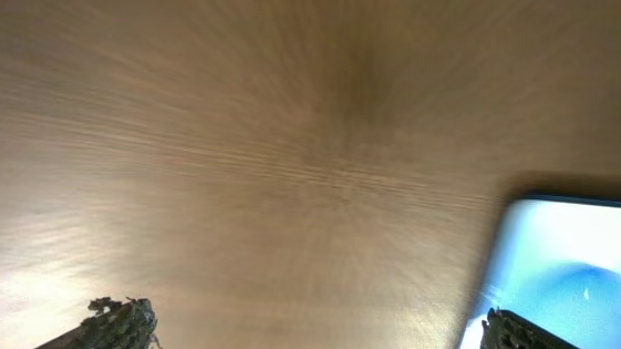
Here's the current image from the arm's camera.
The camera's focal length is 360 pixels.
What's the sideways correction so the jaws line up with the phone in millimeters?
Right 108 mm.
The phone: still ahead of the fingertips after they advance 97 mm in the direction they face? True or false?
False.
